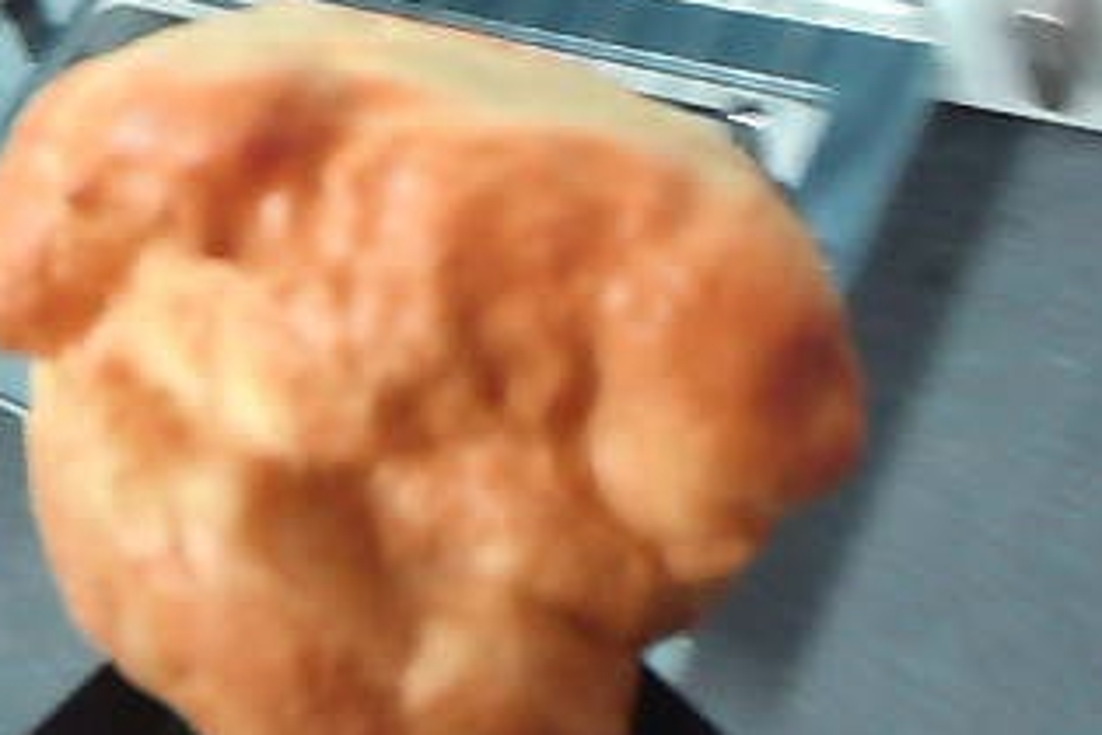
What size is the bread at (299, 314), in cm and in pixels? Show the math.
Physical size ≈ 4.6 cm
Endpoints: (33, 106), (692, 621)
Size in pixels = √((692 − 33)² + (621 − 106)²) = 836 px
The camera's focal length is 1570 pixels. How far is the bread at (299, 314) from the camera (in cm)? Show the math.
Distance from the camera = focal length × physical size / size in pixels = 1570 × 4.6 / 836 = 8.6 cm
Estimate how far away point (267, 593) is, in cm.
7.6
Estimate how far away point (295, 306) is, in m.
0.08
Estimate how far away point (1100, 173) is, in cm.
37.0
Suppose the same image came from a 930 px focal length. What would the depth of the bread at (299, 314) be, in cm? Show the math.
Distance from the camera = focal length × physical size / size in pixels = 930 × 4.6 / 836 = 5.1 cm
